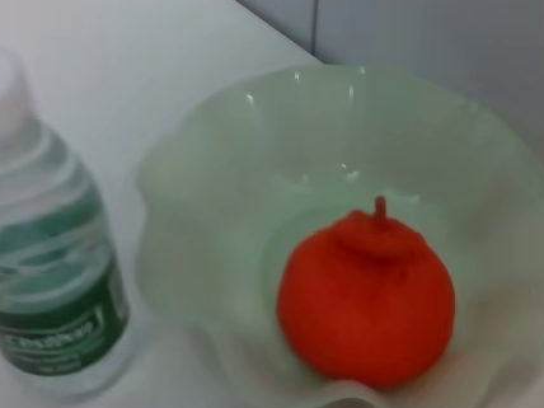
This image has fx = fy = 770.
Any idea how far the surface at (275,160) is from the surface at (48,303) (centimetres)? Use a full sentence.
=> The estimated distance from the surface at (48,303) to the surface at (275,160) is 17.4 cm.
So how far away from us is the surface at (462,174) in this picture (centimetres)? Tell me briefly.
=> The depth of the surface at (462,174) is 42.4 cm.
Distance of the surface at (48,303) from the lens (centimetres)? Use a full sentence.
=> Relative to the camera, the surface at (48,303) sits at a depth of 30.9 cm.
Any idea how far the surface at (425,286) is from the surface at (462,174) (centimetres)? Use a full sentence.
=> The estimated distance from the surface at (462,174) to the surface at (425,286) is 9.9 cm.
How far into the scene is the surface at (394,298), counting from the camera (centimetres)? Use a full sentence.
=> Along the camera's viewing axis, the surface at (394,298) is 34.6 cm out.
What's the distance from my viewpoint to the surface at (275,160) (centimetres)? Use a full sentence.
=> In camera coordinates, the surface at (275,160) has a depth of 44.5 cm.
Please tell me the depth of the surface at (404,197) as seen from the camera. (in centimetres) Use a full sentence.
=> The distance from the camera to the surface at (404,197) comes out to 44.6 cm.
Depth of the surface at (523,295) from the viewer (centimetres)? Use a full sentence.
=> Relative to the camera, the surface at (523,295) sits at a depth of 37.9 cm.
